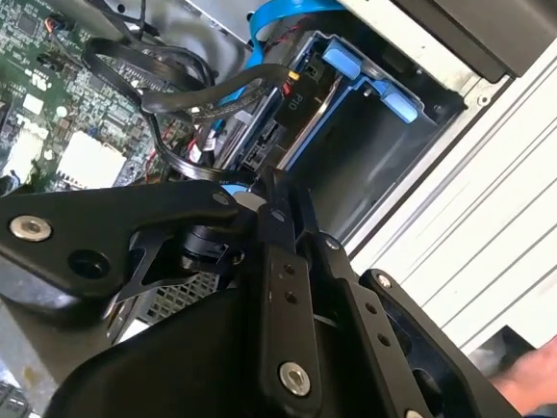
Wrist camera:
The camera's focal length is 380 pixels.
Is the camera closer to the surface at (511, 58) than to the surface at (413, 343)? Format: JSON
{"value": false}
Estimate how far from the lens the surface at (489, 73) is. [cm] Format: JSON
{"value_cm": 14.7}
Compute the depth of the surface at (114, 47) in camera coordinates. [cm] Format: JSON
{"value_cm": 27.9}
